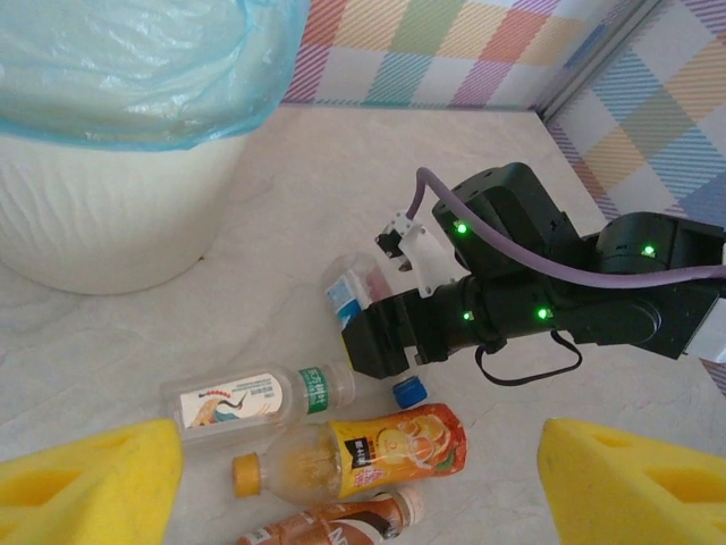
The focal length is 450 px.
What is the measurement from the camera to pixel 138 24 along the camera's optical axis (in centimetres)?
18.0

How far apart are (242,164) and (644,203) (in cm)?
69.5

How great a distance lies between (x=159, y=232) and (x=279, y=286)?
15.7cm

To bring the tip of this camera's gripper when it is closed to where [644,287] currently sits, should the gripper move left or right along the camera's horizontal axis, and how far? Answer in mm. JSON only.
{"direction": "right", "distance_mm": 164}

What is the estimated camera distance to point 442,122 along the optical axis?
731mm

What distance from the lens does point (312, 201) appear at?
1.806ft

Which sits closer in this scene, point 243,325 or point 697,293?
point 697,293

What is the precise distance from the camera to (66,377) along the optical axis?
1.194 ft

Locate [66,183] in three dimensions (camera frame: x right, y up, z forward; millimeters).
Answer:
(-161, 50, 244)

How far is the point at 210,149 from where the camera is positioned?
0.29 meters

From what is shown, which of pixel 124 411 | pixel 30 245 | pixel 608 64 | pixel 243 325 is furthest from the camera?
pixel 608 64

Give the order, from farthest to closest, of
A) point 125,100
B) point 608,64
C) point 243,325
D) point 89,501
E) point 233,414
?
point 608,64 > point 243,325 > point 233,414 > point 125,100 > point 89,501

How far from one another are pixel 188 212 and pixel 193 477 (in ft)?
0.71

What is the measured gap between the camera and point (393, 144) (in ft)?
2.15

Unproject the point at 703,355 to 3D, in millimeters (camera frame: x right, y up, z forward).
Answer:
(204, -48, 258)

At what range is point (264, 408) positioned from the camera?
1.161 ft

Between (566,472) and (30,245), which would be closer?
(566,472)

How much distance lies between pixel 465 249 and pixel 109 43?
0.23m

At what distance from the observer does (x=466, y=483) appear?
0.45m

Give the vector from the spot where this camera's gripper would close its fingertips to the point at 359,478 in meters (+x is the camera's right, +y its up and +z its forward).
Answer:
(0.001, -0.128, 0.262)

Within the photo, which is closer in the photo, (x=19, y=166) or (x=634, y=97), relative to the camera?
(x=19, y=166)

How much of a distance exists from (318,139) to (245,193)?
14.8cm

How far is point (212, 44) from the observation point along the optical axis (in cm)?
21.4

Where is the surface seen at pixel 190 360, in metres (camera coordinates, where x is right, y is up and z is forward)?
(-0.152, -0.079, 0.406)

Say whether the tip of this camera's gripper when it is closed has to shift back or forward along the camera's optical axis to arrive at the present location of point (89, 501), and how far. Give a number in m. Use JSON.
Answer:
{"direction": "back", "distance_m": 0.029}

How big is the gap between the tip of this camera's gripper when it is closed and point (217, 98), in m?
0.22

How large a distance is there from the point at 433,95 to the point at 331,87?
0.645 feet
